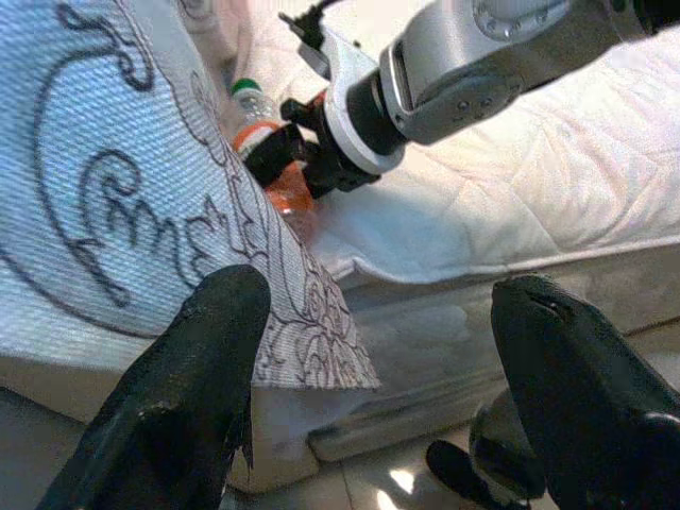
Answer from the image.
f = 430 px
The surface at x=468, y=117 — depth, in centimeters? The depth is 21.9 cm.
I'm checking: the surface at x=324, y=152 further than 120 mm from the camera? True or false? True
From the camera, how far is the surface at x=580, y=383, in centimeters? The camera is 6.7 cm from the surface at x=580, y=383.
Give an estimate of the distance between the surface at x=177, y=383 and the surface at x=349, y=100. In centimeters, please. About 20.4 cm.
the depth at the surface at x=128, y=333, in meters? 0.090 m from the camera.
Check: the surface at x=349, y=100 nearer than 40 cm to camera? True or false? True
